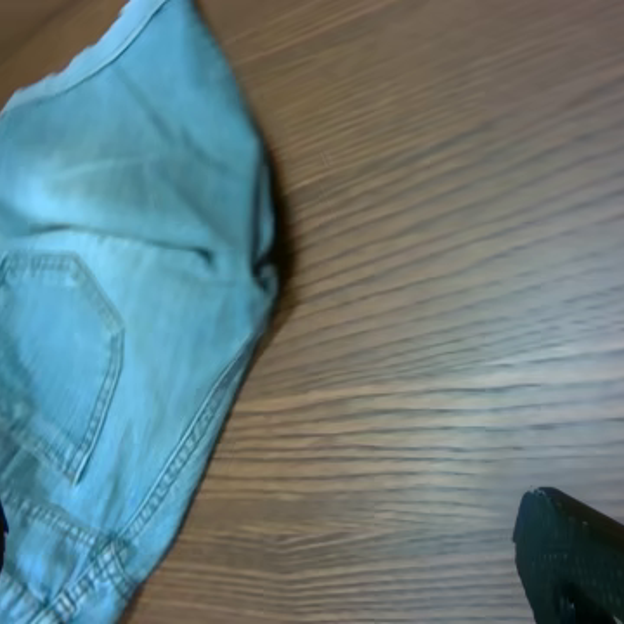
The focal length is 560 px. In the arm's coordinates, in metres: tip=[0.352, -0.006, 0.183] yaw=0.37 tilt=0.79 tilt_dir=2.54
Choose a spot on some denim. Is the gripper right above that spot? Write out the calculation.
Denim: at (52, 396)
Where the gripper would land: (469, 459)
Gap right in the picture ≈ -0.267 m
Gap up in the picture ≈ 0.033 m
Picture right, in the arm's axes = (cos(yaw), sin(yaw)) = (cos(0.37), sin(0.37)) = (0.932, 0.362)
Picture up, in the arm's axes = (-sin(yaw), cos(yaw)) = (-0.362, 0.932)
Move = gap right · picture right + gap up · picture up = -0.267 · (0.932, 0.362) + 0.033 · (-0.362, 0.932) = (-0.261, -0.066) m
Target = tip + move = (0.352, -0.006) + (-0.261, -0.066) = (0.091, -0.072) m
Distance to move = √((-0.261)² + (-0.066)²) = 0.269 m
Lined up (within 0.02 m)? 0.269 ≥ 0.02, so no
